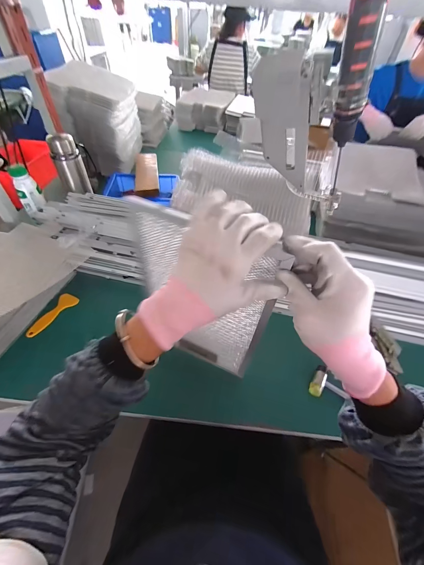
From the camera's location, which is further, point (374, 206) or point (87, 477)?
point (87, 477)

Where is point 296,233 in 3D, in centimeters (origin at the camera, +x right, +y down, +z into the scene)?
(21.6, -12.4, 63.6)

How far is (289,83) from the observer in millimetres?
289

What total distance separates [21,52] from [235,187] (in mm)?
703

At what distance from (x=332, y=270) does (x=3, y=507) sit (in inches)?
13.09

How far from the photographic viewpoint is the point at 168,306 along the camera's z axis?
0.831 feet

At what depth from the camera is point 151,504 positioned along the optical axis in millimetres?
502

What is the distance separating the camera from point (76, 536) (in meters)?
0.992

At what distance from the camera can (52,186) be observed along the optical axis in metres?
1.077

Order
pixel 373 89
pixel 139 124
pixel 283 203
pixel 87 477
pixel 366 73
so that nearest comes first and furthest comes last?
pixel 366 73
pixel 283 203
pixel 87 477
pixel 139 124
pixel 373 89

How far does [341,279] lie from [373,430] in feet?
0.535

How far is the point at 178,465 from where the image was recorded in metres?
0.542

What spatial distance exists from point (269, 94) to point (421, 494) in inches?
17.65

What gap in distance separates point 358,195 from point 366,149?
0.716ft

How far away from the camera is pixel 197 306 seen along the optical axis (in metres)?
0.241

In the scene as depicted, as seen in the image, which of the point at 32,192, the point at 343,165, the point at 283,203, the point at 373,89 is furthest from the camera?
the point at 373,89

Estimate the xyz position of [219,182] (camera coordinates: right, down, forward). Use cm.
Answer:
(2.1, -27.0, 67.3)

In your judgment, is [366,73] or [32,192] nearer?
[366,73]

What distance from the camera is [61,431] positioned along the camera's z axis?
9.87 inches

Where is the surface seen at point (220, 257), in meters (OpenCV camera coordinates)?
(0.008, -0.023, 0.229)

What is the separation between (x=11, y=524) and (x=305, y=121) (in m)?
0.513

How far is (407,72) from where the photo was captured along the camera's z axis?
1333 millimetres
